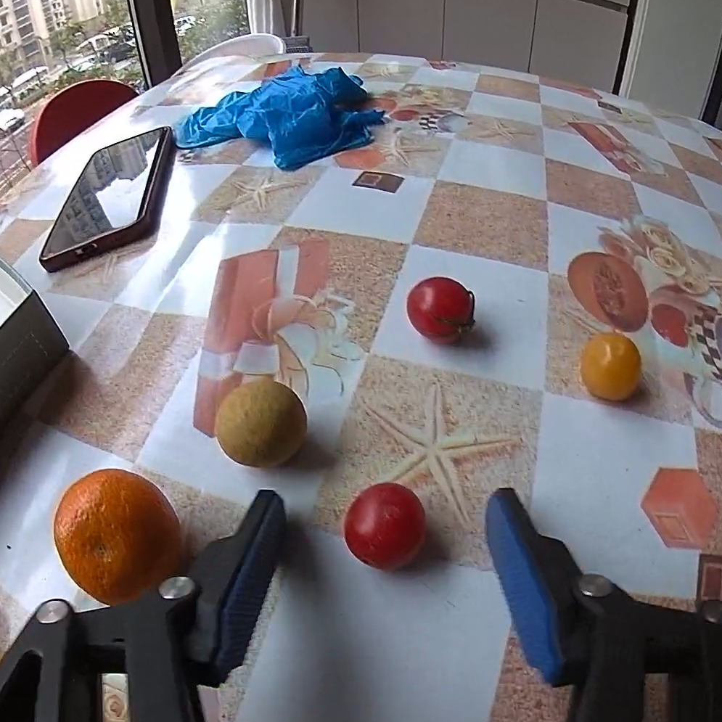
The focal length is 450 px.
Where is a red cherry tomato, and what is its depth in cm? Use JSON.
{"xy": [384, 526], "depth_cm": 10.7}
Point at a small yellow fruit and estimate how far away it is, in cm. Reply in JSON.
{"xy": [259, 428], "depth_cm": 11.9}
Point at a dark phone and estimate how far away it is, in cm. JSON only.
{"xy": [110, 208], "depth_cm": 21.9}
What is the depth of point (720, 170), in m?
0.286
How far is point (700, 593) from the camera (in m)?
0.105
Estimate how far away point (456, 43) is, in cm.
111.2
